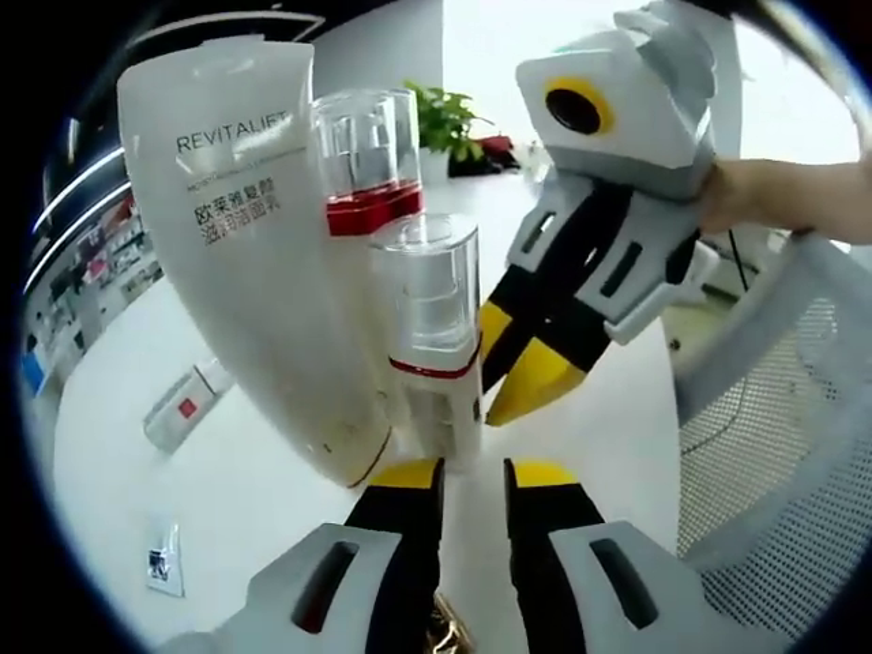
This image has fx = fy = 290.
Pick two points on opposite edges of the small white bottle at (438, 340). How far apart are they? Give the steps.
Actual size ≈ 2.9 cm
Edge pixels: (387, 342), (480, 340)
Size in the image = √((480 − 387)² + (342 − 340)²) = 93 px
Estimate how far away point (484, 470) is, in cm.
14.1
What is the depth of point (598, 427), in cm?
15.6
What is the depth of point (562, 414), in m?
0.166
